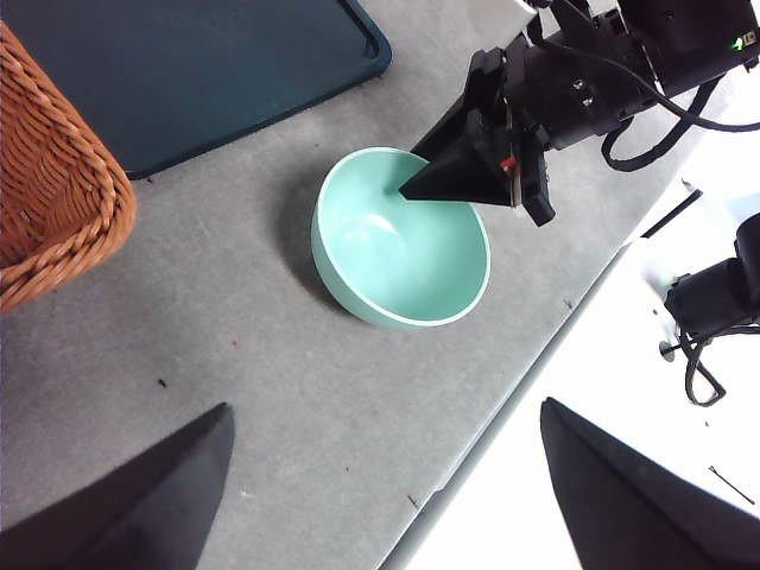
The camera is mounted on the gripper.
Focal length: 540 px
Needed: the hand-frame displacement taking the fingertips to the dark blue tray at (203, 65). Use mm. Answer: The fingertips need to go 126 mm to the left, 82 mm up and 290 mm forward.
